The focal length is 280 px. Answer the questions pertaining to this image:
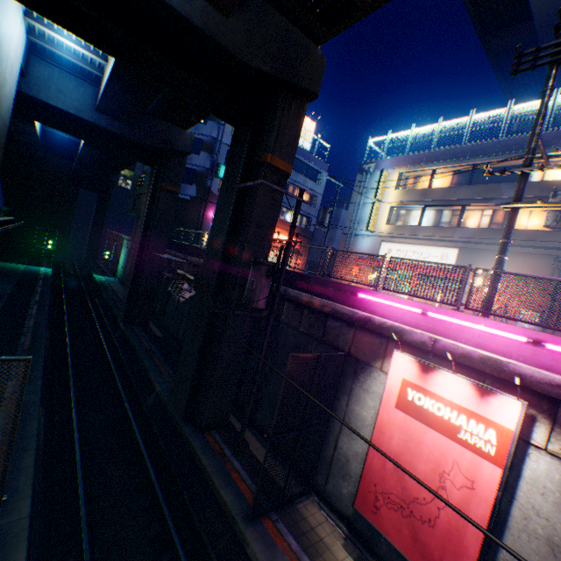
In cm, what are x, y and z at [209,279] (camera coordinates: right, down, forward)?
(-291, -5, 1159)

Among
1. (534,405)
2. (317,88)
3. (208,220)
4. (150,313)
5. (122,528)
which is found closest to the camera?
(534,405)

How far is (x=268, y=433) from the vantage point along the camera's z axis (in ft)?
25.8

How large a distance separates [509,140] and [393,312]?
18.1 meters

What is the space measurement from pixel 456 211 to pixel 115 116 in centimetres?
2441

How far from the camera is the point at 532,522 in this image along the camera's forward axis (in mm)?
5441

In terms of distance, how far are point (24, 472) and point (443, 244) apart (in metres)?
24.0

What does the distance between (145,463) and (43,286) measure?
2488 centimetres

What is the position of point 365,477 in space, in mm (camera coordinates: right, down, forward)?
(2235, 5199, 7410)

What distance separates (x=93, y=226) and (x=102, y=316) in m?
33.9

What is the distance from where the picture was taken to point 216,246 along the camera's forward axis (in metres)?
11.6

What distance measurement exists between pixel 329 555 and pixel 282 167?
40.5 ft

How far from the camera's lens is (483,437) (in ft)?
18.6

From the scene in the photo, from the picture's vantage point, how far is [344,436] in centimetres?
884

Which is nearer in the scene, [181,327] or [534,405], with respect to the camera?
[534,405]

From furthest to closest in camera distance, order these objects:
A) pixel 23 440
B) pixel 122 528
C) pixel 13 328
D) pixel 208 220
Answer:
pixel 208 220 > pixel 13 328 > pixel 23 440 > pixel 122 528

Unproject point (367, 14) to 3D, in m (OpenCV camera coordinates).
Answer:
(2.72, -8.30, 8.75)

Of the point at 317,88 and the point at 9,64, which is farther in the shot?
the point at 9,64

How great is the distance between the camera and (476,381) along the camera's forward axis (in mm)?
5945

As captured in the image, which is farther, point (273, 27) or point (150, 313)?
point (150, 313)

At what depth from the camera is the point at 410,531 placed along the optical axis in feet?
21.0

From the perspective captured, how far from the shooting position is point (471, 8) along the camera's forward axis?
23438mm

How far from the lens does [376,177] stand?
84.0ft
